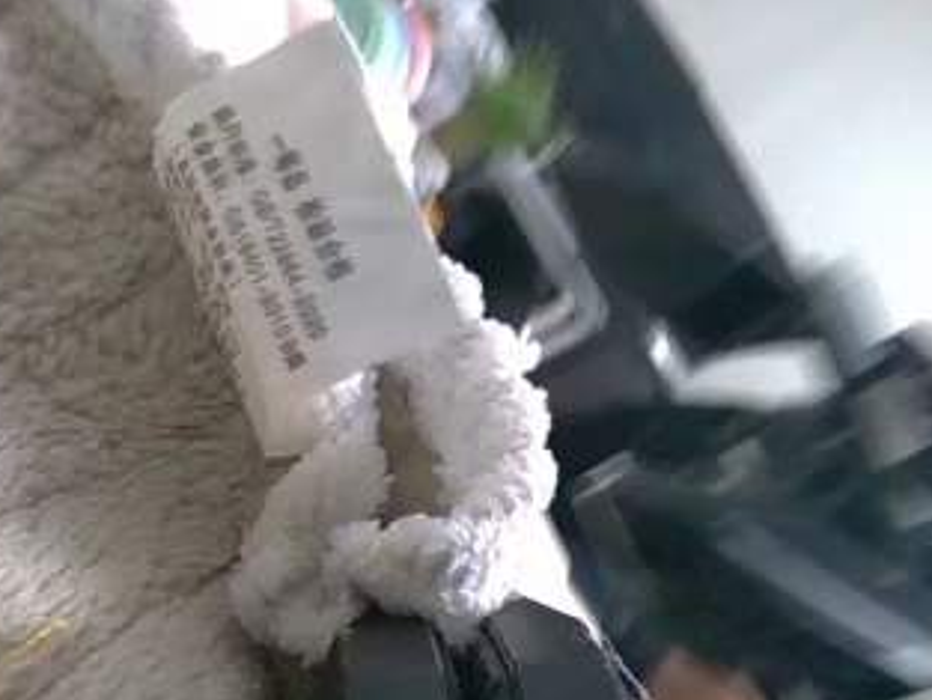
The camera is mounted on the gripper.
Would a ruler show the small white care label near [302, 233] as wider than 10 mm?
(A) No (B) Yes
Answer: (B) Yes
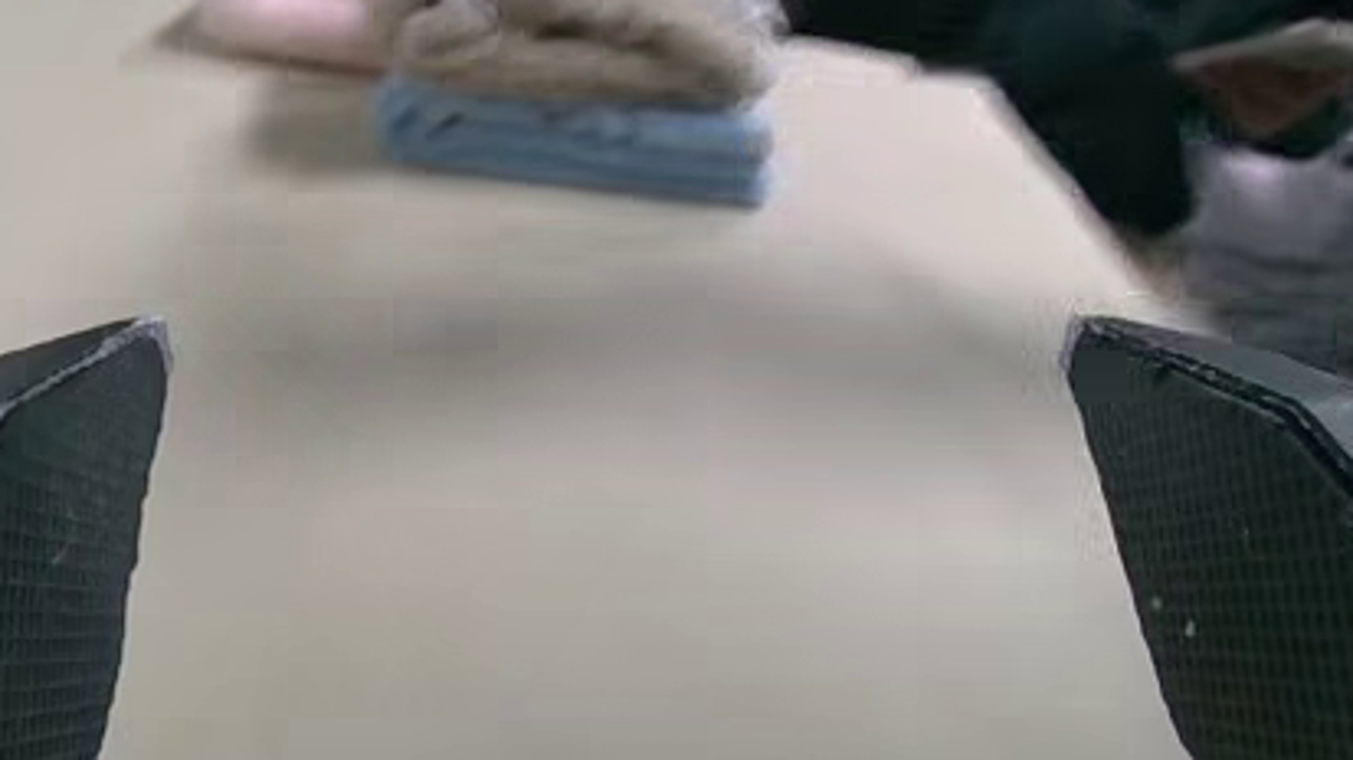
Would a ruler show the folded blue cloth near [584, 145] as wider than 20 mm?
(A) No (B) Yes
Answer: (B) Yes
